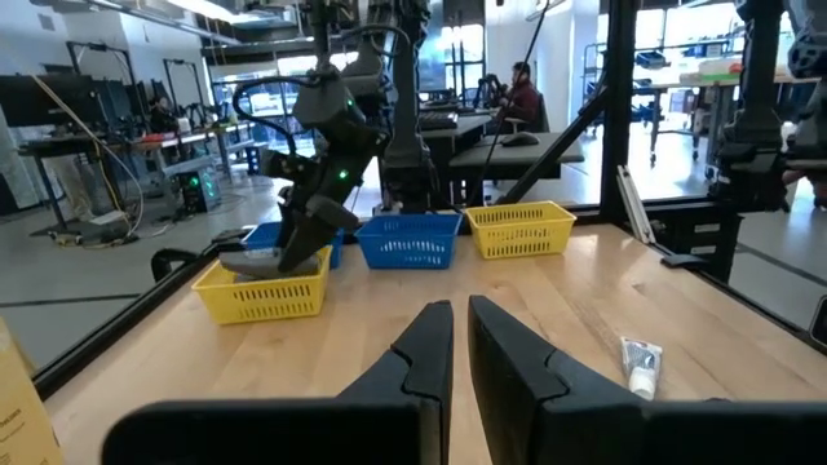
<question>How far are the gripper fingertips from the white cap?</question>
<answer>~11.8 in.</answer>
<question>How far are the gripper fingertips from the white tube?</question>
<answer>~13.4 in.</answer>
